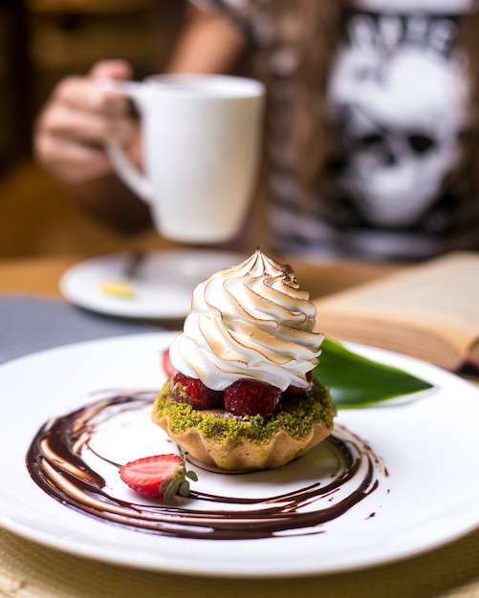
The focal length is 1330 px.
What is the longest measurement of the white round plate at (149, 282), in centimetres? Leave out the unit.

12.3

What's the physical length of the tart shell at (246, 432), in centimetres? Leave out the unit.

8.0

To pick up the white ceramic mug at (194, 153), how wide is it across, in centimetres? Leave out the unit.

11.3

